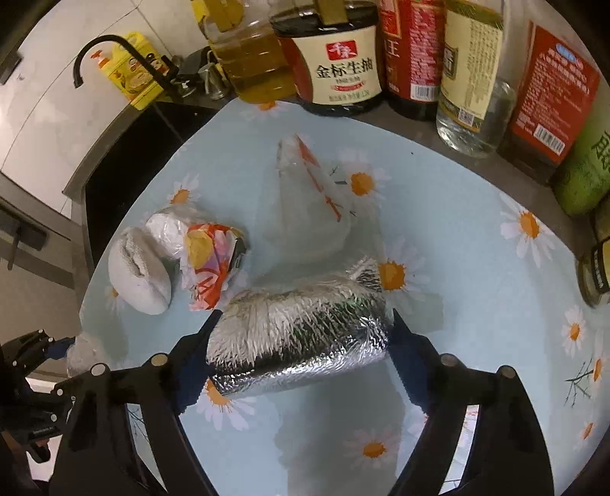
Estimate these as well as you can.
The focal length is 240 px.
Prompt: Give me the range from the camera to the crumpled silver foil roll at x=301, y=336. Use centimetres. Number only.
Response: 8.9

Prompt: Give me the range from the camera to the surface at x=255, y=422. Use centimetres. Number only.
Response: 12.8

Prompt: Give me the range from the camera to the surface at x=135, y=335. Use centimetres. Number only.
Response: 18.1

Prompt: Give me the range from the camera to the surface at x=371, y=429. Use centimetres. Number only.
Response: 11.0

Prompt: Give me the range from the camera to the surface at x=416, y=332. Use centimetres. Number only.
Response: 12.5

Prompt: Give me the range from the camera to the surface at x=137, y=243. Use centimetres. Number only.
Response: 14.6

